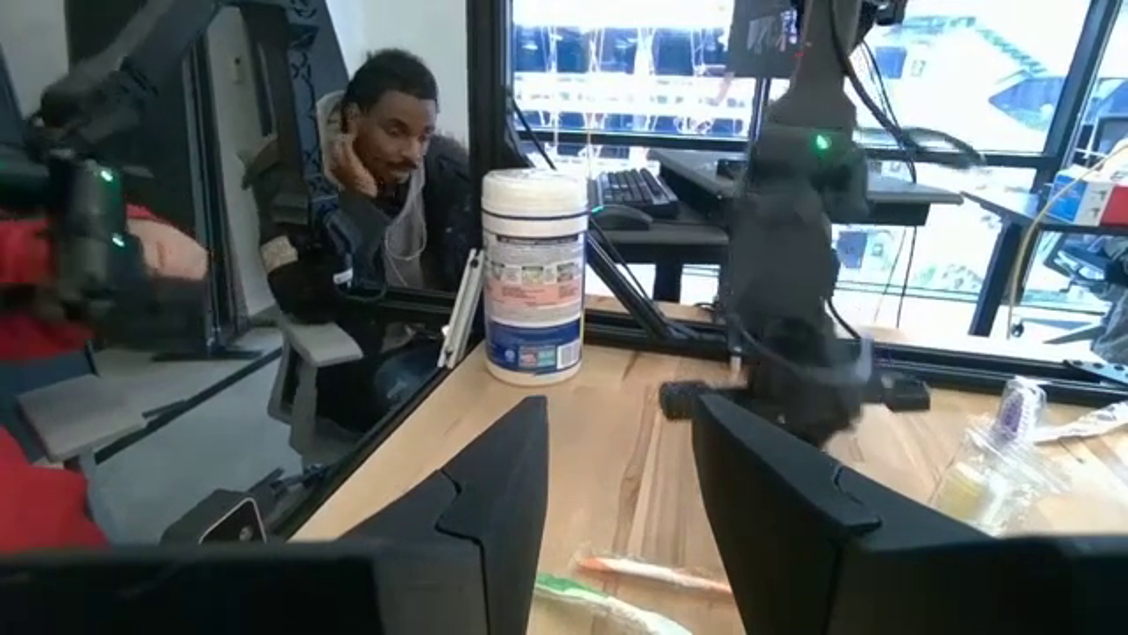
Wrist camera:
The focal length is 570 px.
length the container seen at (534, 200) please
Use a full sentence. The longest measurement of the container seen at (534, 200) is around 21.7 cm.
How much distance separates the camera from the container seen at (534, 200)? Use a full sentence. Along the camera's viewing axis, the container seen at (534, 200) is 53.7 cm out.
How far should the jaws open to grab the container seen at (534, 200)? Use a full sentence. The container seen at (534, 200) is approximately 9.8 cm in width.
